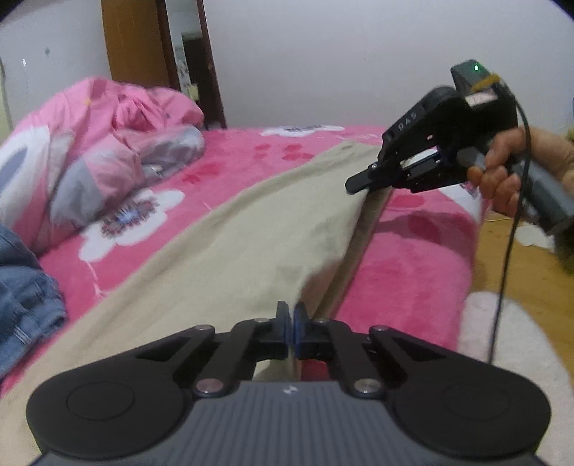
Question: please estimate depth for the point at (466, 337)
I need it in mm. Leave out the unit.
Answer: 163

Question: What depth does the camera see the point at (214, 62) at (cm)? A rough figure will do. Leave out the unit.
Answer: 176

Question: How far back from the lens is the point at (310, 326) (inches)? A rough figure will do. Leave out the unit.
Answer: 4

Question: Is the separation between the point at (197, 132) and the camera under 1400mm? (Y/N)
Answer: Y

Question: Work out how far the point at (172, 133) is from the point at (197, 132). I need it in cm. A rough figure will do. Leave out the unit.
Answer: 12

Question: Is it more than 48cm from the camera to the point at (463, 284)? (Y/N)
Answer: N

